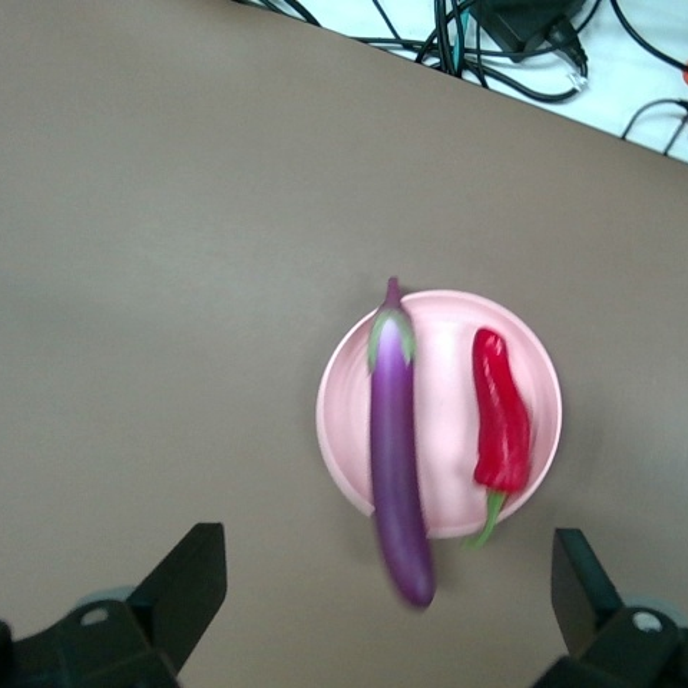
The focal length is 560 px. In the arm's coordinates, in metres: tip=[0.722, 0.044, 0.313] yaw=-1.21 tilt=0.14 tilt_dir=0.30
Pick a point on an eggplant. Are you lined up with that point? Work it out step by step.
Eggplant: pixel (397, 460)
Going straight down, the gripper lands at: (409, 451)
Gap right in the image ~ -0.010 m
Gap up in the image ~ -0.006 m
Image right, in the arm's axes = (cos(yaw), sin(yaw)) = (cos(-1.21), sin(-1.21)) = (0.353, -0.936)
Image up, in the arm's axes = (-sin(yaw), cos(yaw)) = (0.936, 0.353)
Move = gap right * image right + gap up * image up = -0.010 * (0.353, -0.936) + (-0.006) * (0.936, 0.353) = (-0.009, 0.007) m
New position = tip + move = (0.722, 0.044) + (-0.009, 0.007) = (0.713, 0.051) m
Distance to move = sqrt((-0.009)**2 + 0.007**2) = 0.011 m
Lined up (within 0.02 m)? 0.011 < 0.02, so yes
